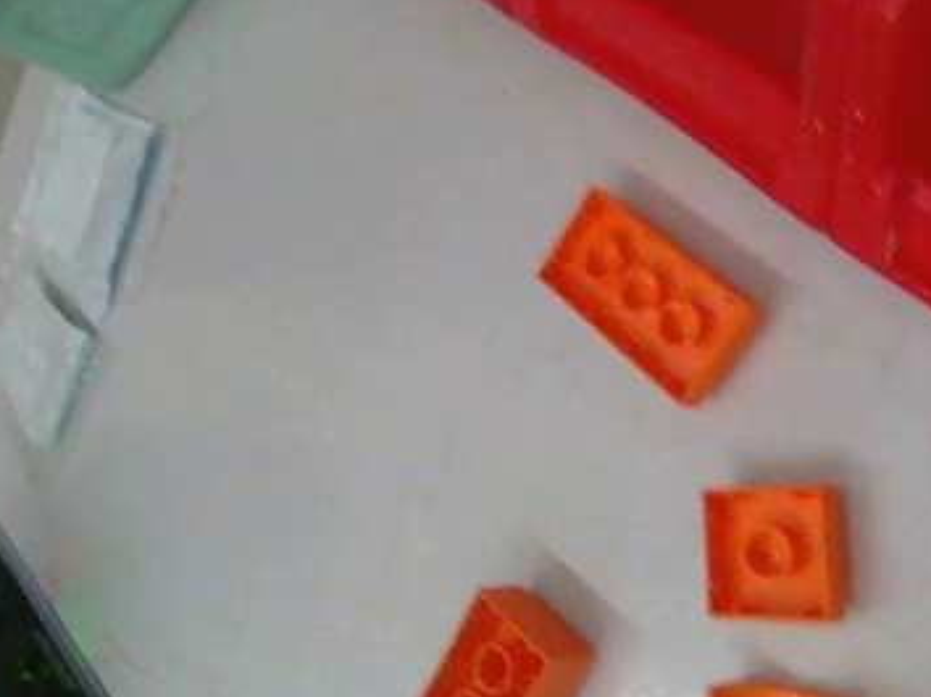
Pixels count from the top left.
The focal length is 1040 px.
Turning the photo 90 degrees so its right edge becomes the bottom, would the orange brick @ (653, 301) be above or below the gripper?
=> Below.
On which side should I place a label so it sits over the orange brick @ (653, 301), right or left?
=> Right.
